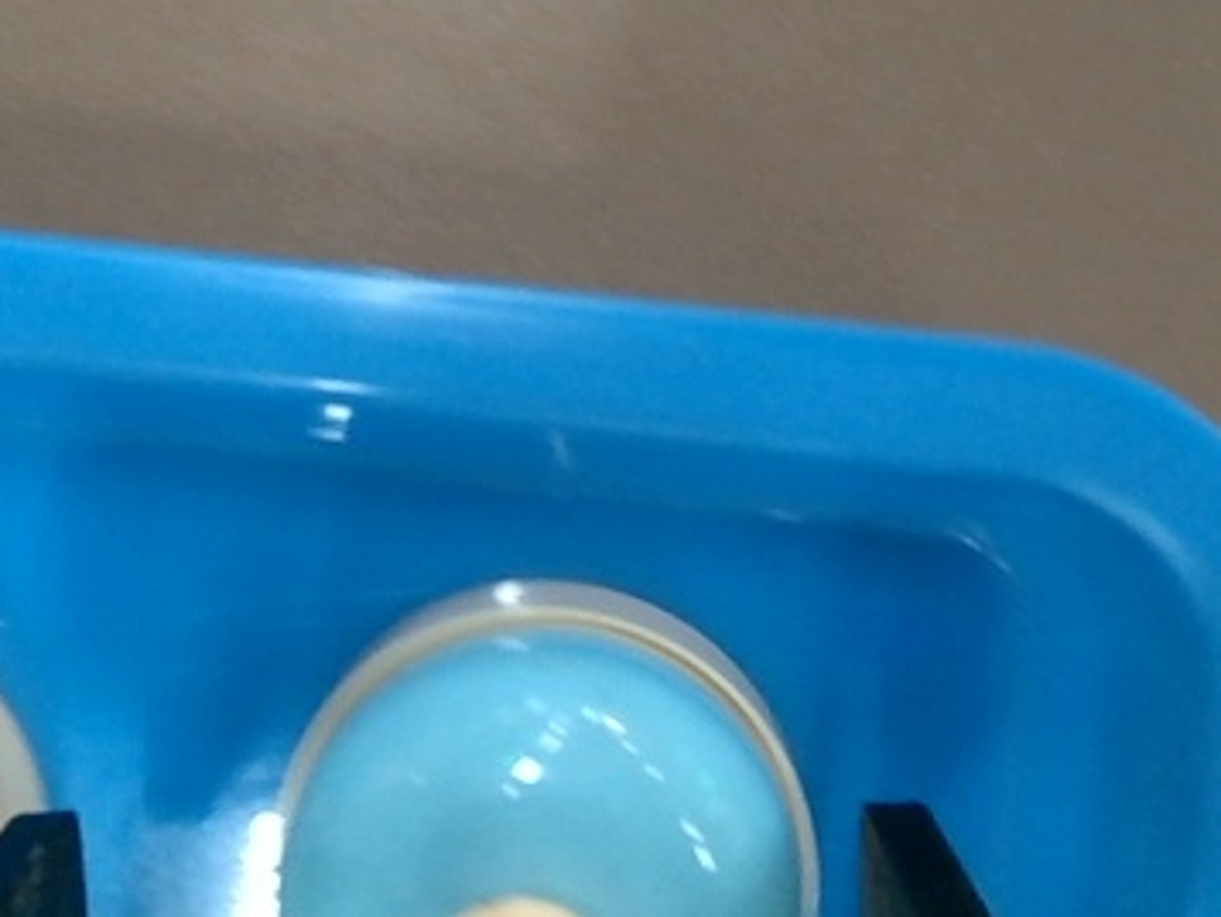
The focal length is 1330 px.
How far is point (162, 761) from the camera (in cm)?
17.0
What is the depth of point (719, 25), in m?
0.17
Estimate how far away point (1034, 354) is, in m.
0.14
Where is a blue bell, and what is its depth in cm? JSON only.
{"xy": [535, 891], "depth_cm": 12.9}
